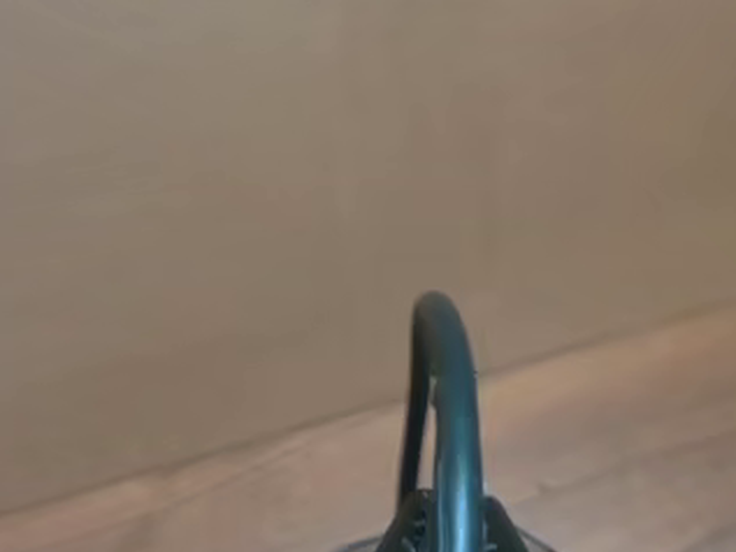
Depth check: is the surface at (309, 244) in front of the surface at (154, 462) from the camera's point of view? (Y/N)
Y

Looking at this photo, what's the depth of the surface at (184, 193)?
about 62 centimetres

What's the camera depth reading for the surface at (314, 474)?
about 77 centimetres

